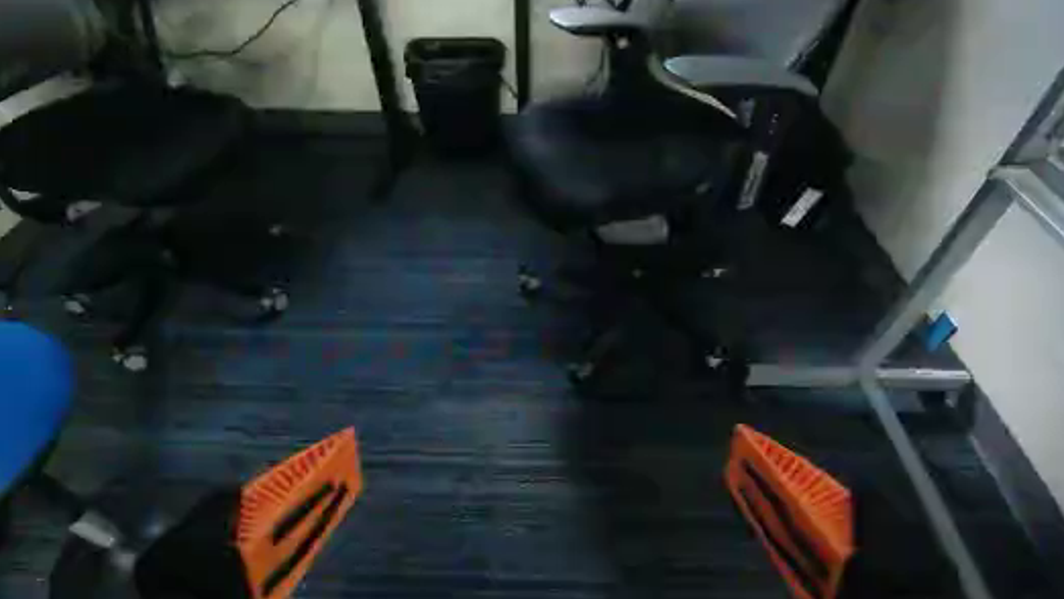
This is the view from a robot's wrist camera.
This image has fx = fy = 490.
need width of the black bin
0.33 m

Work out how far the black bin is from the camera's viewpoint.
1.83 m

